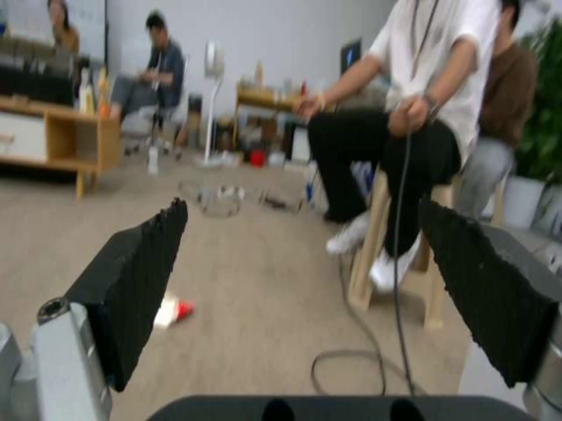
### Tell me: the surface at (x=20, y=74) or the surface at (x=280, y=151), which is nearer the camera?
surface at (x=20, y=74)

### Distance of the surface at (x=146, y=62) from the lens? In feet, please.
14.6

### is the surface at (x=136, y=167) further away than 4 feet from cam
yes

